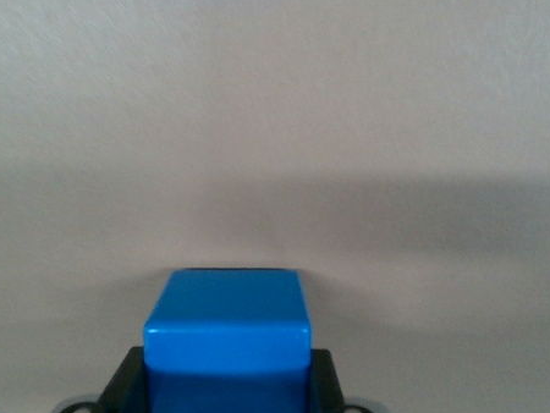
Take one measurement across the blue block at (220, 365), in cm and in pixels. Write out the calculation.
Physical size ≈ 5.0 cm
Edge pixels: (146, 365), (308, 365)
Size in the image = 308 − 146 = 162 px
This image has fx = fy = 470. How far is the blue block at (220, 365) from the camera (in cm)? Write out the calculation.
Distance = focal length × physical size / size in the image = 470 × 5.0 / 162 = 14.5 cm
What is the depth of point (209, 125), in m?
0.182
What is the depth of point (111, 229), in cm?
19.0
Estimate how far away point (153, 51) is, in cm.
17.6
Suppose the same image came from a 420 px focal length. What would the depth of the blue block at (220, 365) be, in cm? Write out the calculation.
Distance = focal length × physical size / size in the image = 420 × 5.0 / 162 = 13.0 cm
